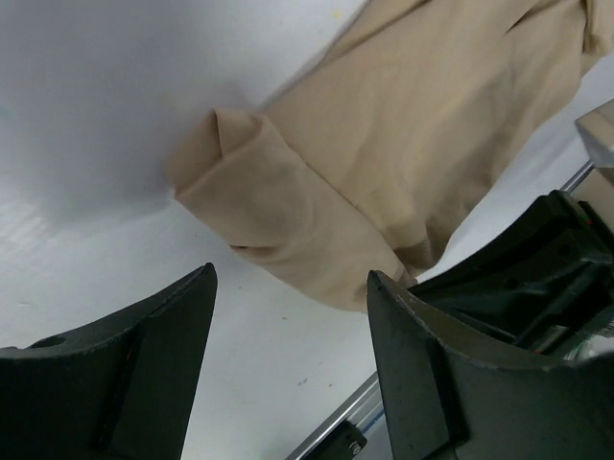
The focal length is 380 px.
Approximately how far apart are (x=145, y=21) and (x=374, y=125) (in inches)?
4.95

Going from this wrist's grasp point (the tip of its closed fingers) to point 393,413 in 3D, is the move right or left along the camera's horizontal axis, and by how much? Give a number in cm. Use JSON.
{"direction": "right", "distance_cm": 3.1}

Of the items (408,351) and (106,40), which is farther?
(106,40)

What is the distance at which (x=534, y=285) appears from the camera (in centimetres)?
20.8

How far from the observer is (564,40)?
28.0 cm

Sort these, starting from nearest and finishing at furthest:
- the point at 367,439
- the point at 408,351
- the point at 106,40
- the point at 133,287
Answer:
1. the point at 408,351
2. the point at 106,40
3. the point at 133,287
4. the point at 367,439

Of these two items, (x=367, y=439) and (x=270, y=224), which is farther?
(x=367, y=439)

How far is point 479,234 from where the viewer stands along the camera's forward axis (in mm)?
370

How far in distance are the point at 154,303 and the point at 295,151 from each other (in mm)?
111

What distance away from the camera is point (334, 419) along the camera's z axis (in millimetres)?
380

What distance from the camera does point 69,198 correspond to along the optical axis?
0.151m

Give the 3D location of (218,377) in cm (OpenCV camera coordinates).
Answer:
(-5.9, 9.8, 25.3)

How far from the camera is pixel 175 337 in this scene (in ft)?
0.344

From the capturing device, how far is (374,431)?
0.441 metres

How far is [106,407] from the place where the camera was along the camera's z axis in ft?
0.230

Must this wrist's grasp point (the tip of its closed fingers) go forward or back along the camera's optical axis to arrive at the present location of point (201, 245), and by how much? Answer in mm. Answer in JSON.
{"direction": "forward", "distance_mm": 48}

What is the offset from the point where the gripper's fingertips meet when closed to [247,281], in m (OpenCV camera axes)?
(-0.029, 0.012, 0.078)

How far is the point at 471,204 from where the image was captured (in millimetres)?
310

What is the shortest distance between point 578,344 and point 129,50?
0.900 ft

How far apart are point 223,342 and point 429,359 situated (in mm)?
187

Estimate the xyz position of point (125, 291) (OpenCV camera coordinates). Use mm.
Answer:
(-89, 29, 184)

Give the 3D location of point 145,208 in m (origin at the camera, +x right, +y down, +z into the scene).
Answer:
(-0.073, -0.011, 0.171)

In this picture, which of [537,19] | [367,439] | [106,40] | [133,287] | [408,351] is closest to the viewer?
[408,351]

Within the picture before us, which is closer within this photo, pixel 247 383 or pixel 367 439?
pixel 247 383

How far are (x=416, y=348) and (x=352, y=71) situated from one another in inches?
5.96

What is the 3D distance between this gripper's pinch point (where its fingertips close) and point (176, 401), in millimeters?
61

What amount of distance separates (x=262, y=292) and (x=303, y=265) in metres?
0.048
